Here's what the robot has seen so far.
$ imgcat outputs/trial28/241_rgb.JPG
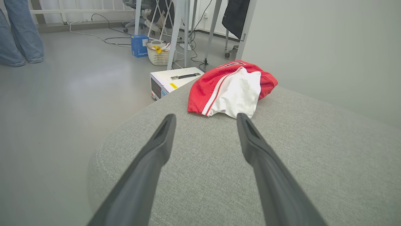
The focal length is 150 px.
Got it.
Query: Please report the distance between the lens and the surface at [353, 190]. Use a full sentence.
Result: From where the picture was taken, the surface at [353, 190] is about 201 mm away.
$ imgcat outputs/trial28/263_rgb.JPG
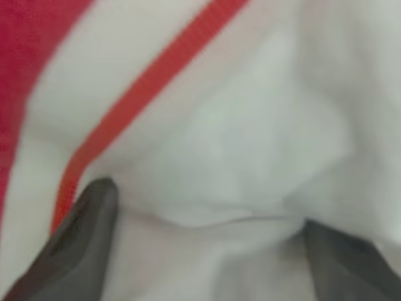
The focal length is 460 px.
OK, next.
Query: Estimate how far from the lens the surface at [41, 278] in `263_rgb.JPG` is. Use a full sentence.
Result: The camera is separated from the surface at [41, 278] in `263_rgb.JPG` by 77 mm.
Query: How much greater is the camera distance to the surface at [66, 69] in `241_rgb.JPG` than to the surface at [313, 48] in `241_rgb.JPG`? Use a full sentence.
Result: The distance from the camera to the surface at [66, 69] in `241_rgb.JPG` exceeds that to the surface at [313, 48] in `241_rgb.JPG` by 598 mm.
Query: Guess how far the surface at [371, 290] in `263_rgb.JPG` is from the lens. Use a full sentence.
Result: Along the camera's viewing axis, the surface at [371, 290] in `263_rgb.JPG` is 78 mm out.
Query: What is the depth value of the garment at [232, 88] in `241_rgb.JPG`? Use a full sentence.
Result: The garment at [232, 88] in `241_rgb.JPG` appears at a camera distance of 296 mm.
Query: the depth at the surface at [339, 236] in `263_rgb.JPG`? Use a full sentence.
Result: From where the picture was taken, the surface at [339, 236] in `263_rgb.JPG` is about 89 mm away.
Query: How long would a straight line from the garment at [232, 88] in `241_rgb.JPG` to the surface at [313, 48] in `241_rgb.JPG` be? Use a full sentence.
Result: Taking depth into account, the garment at [232, 88] in `241_rgb.JPG` and the surface at [313, 48] in `241_rgb.JPG` are 491 mm apart.
